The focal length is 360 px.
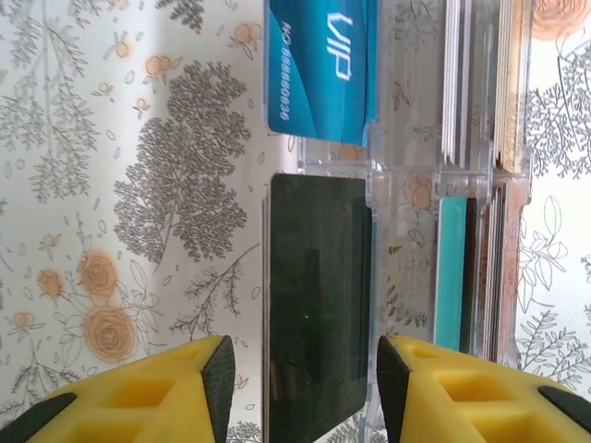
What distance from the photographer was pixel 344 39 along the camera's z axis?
0.12 metres

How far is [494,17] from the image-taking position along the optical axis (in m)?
0.19

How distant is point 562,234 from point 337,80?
15.6 centimetres

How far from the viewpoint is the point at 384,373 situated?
86 millimetres

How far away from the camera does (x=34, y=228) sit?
24.7 cm

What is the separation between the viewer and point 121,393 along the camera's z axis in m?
0.07

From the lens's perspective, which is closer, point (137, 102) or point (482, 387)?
point (482, 387)

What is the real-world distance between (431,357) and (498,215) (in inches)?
3.70

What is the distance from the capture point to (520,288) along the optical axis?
195 millimetres

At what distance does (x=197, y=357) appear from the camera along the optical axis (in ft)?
0.26

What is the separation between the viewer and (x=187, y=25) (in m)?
0.22

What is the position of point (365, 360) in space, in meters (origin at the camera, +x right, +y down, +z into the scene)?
(0.024, 0.050, 0.128)

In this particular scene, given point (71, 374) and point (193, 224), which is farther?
point (71, 374)

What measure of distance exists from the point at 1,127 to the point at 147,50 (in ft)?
0.40

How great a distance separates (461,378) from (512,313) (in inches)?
6.12

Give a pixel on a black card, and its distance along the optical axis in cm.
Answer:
[319,295], 11.1 cm

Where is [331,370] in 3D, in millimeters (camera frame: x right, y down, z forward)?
(11, 49, 118)
